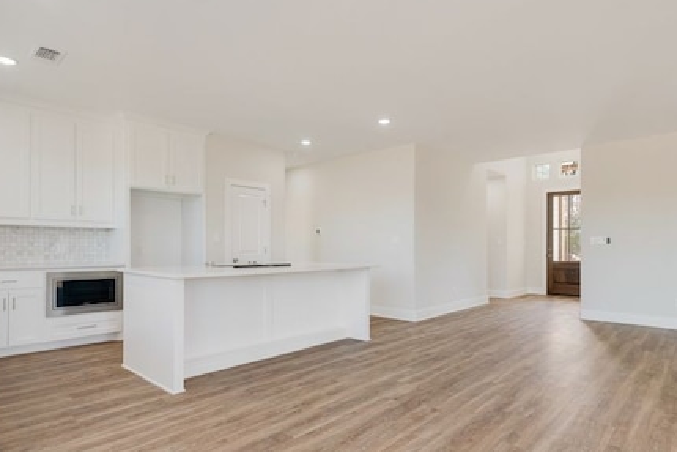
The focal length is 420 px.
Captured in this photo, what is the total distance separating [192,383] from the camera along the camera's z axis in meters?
3.35

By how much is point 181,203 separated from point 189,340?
2.94 meters

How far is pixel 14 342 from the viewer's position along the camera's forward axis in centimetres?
412

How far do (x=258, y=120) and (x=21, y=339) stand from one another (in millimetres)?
3454

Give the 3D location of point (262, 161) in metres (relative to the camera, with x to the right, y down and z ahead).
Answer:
(-1.18, -0.98, 6.57)

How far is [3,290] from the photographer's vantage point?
13.4ft

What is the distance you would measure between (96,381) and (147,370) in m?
0.40

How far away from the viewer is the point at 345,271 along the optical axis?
4.84 metres

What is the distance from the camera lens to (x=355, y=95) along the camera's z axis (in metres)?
4.39

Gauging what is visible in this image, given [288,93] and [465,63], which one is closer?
[465,63]

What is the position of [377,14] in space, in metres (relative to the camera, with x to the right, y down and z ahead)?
(0.25, -1.39, 2.89)

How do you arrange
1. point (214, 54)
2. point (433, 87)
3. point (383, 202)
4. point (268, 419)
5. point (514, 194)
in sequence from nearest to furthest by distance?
point (268, 419), point (214, 54), point (433, 87), point (383, 202), point (514, 194)

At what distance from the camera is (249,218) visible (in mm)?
6285

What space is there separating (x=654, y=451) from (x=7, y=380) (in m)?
4.62

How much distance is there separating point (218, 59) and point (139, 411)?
2753 mm

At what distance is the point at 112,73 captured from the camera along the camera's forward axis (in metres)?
3.80

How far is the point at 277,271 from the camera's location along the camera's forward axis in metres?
3.74

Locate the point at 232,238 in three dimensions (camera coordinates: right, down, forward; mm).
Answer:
(-1527, 190, 6046)

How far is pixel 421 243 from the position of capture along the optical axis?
635 cm

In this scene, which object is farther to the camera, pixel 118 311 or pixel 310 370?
pixel 118 311

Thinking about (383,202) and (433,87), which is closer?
(433,87)

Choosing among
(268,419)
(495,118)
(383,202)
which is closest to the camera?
(268,419)

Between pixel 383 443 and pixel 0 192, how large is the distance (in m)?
4.45
